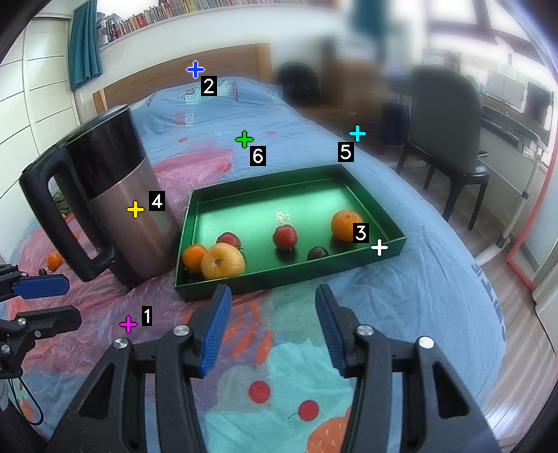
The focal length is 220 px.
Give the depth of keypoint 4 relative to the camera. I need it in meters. 0.222 m.
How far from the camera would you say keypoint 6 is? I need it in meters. 0.668 m.
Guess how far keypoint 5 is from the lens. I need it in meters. 1.531 m.
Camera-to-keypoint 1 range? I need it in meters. 0.209 m.
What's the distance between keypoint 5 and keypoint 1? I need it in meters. 1.843 m.
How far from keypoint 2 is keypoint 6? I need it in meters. 1.242 m.
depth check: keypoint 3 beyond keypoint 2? No.
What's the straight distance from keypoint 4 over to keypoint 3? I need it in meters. 0.304 m.
